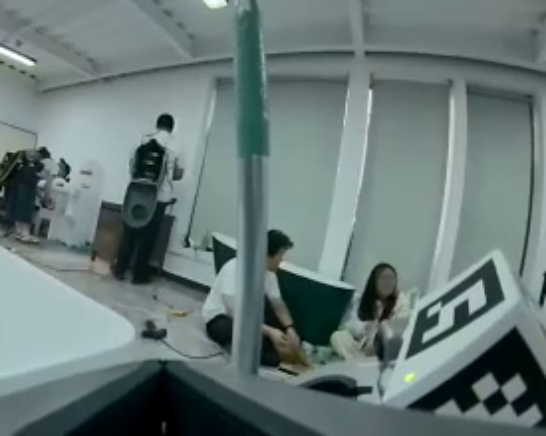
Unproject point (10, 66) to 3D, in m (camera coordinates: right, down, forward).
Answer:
(-4.133, -2.688, 3.401)

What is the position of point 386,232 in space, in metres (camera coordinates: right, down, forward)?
(1.043, 0.132, 2.879)

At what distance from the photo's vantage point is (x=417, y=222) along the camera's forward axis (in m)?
2.813

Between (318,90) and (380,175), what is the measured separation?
1092mm

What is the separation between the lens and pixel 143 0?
233.7 centimetres

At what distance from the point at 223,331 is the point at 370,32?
292.1cm

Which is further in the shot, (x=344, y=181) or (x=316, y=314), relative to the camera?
(x=344, y=181)

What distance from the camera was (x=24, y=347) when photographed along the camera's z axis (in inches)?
9.80

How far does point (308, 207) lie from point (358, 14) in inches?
70.04

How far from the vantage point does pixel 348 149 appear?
116.36 inches

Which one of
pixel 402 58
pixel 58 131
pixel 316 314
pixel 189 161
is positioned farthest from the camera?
pixel 58 131

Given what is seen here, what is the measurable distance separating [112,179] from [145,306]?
230.6 cm

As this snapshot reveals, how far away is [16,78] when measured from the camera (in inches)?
138.46

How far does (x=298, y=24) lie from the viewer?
2802 millimetres

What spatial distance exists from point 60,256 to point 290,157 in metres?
2.763

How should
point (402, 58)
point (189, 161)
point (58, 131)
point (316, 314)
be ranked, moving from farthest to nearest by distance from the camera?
point (58, 131) → point (189, 161) → point (402, 58) → point (316, 314)

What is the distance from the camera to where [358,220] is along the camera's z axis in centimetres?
295.8

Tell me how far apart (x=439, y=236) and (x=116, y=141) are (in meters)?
3.914

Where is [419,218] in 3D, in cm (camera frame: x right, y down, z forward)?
(133.8, 0.7, 281.5)

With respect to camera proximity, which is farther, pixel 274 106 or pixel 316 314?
pixel 274 106

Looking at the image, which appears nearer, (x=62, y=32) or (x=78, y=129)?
(x=62, y=32)

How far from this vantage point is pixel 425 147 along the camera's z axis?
285.3cm

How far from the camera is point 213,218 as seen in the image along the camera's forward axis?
131.92 inches
